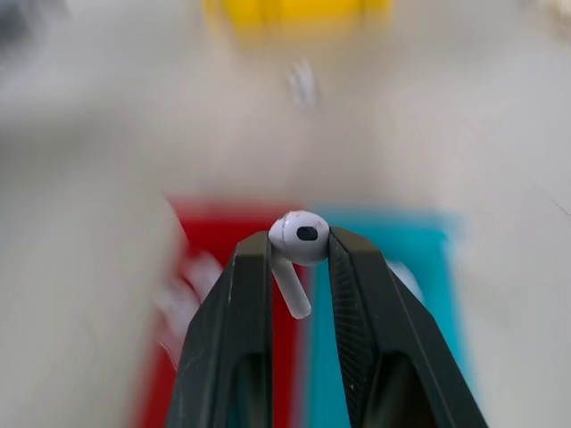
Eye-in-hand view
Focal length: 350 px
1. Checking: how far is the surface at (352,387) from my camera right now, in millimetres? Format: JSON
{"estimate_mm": 70}
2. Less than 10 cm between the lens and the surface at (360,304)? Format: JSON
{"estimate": true}
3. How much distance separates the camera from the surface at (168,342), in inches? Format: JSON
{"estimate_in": 7.5}
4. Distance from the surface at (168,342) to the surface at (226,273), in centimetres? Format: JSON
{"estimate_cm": 13.9}
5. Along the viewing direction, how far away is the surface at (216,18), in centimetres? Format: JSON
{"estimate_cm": 36.7}
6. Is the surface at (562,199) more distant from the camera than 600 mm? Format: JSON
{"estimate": false}
